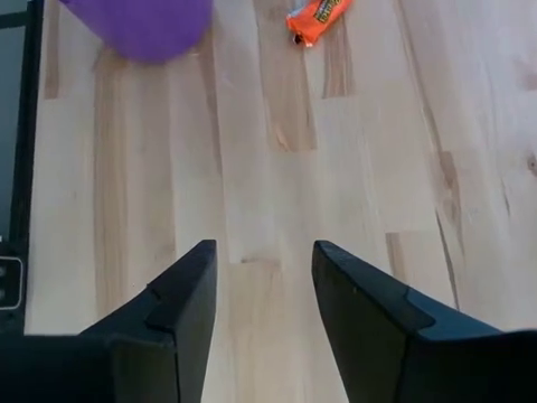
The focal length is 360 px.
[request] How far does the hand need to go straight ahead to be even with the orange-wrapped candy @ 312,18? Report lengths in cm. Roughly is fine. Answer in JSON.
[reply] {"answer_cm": 28}
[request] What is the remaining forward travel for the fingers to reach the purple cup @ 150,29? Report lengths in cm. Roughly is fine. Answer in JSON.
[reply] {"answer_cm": 23}
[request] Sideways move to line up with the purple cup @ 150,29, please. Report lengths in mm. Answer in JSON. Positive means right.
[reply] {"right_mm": -85}
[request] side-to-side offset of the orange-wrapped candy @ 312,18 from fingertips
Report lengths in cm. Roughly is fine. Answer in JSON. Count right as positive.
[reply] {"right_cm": 6}
